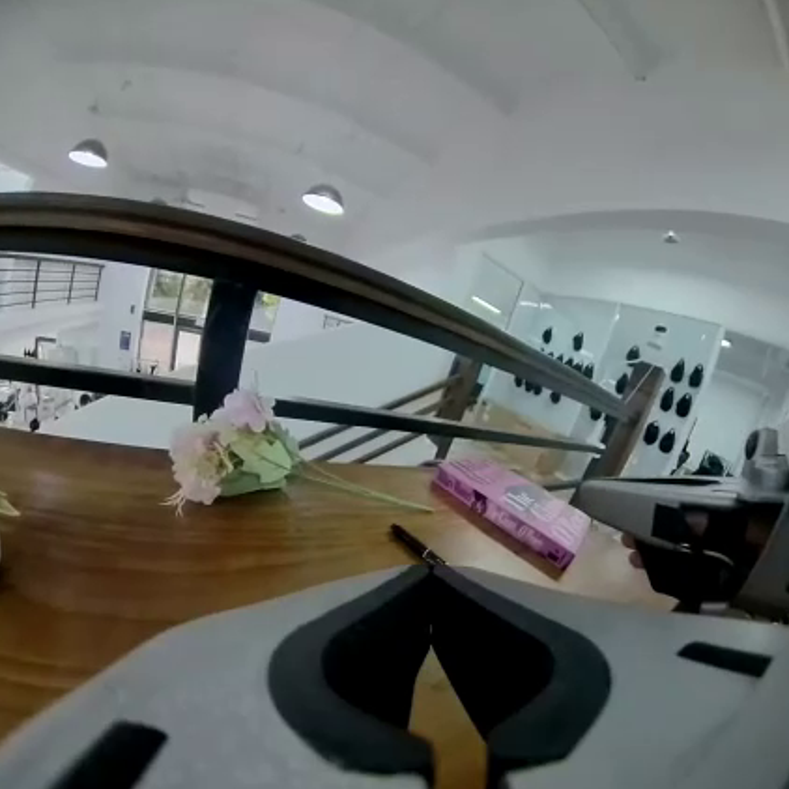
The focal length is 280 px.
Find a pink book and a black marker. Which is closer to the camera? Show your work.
Pink book: at (511, 511), depth ≈ 38.0 cm
Black marker: at (419, 546), depth ≈ 28.7 cm
Comparison: 28.7 < 38.0
Closer to the camera: black marker
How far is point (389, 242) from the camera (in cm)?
369.0
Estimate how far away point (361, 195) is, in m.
3.723
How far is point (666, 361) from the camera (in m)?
2.549
